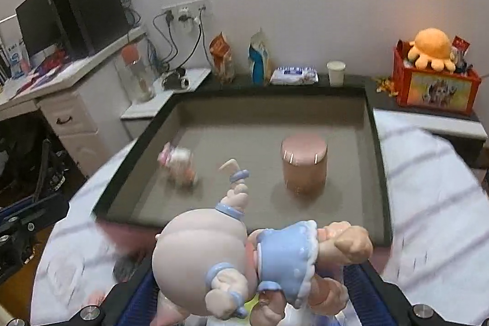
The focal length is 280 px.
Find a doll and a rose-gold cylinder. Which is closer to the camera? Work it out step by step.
Doll: pixel (209, 266), depth ~ 8.4 cm
Rose-gold cylinder: pixel (303, 151), depth ~ 27.1 cm
Comparison: 8.4 < 27.1
Answer: doll
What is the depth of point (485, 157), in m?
0.836
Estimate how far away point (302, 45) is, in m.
1.097
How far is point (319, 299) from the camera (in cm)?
9.2
